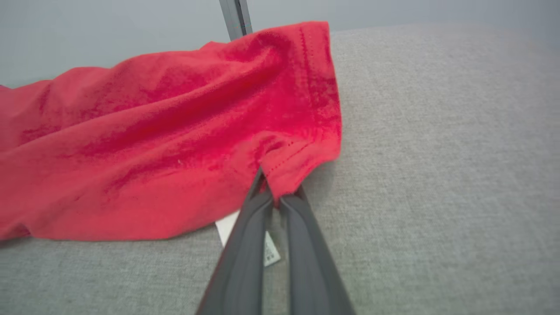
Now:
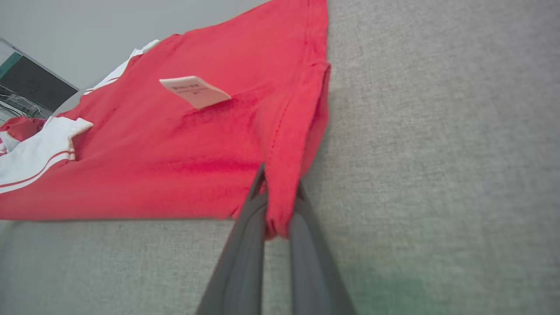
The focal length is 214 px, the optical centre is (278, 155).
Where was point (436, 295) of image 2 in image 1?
out of view
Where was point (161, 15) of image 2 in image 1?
[120, 36]
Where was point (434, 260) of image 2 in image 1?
out of view
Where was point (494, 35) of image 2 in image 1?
[410, 141]
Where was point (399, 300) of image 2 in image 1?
out of view
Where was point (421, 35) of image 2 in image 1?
[357, 129]
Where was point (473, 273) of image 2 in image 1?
out of view
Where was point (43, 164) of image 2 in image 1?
out of view
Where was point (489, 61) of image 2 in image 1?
[405, 162]
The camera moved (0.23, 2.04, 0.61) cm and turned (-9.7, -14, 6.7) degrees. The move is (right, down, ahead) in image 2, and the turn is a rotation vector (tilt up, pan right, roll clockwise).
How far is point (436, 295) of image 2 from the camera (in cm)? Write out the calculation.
Same point in image 1: out of view, so can't triangulate
Depth by eye ≈ 7.4 cm
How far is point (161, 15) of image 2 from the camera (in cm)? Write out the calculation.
Same point in image 1: (120, 36)
Lens distortion: too large to triangulate
Depth by eye ≈ 61.0 cm
